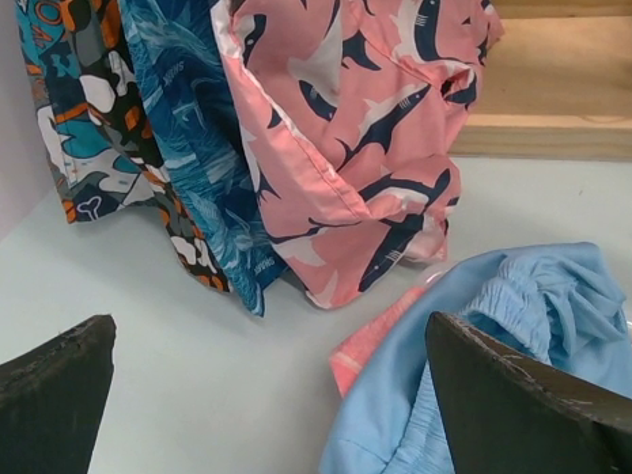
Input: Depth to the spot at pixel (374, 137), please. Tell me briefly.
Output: It's roughly 53.4 centimeters from the lens.
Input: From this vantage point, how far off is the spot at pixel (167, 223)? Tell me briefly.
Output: Approximately 55.1 centimeters.
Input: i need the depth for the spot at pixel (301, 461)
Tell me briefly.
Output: About 46.9 centimeters.
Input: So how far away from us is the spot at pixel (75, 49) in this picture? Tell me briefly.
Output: About 37.1 centimeters from the camera.
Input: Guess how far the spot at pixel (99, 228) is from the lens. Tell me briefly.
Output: About 61.5 centimeters.
